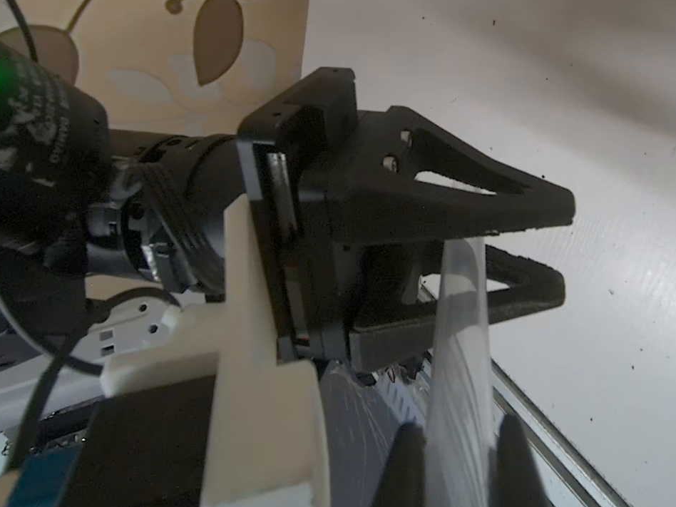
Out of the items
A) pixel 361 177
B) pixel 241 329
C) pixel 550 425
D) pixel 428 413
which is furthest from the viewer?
pixel 550 425

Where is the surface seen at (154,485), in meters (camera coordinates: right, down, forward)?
(-0.032, 0.040, 0.107)

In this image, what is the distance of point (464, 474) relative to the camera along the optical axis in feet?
0.289

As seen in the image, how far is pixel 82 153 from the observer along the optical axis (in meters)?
0.203

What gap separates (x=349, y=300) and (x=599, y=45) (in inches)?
7.55

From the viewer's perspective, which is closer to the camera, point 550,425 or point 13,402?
point 550,425

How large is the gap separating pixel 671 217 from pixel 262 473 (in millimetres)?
214

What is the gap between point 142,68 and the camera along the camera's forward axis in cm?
61.4

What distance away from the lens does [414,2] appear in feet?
1.215

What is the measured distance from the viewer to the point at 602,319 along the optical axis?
25.6 cm

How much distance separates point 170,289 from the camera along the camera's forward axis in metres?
0.210

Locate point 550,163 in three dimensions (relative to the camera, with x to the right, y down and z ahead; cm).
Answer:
(13.1, -5.0, 27.1)

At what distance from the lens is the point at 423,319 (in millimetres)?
171

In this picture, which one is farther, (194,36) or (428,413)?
(194,36)

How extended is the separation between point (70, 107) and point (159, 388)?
124mm

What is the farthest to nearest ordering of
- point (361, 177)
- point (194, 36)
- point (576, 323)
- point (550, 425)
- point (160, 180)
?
1. point (194, 36)
2. point (550, 425)
3. point (576, 323)
4. point (160, 180)
5. point (361, 177)

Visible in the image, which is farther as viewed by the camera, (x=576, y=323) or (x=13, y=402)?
(x=13, y=402)

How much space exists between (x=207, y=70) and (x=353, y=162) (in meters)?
0.541

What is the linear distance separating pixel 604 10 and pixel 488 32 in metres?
0.090

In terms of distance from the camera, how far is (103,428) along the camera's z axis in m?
0.118

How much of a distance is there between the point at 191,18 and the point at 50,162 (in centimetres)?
47.5

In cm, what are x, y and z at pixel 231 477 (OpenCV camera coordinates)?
(-1.8, 3.8, 10.4)

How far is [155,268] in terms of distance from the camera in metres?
0.209
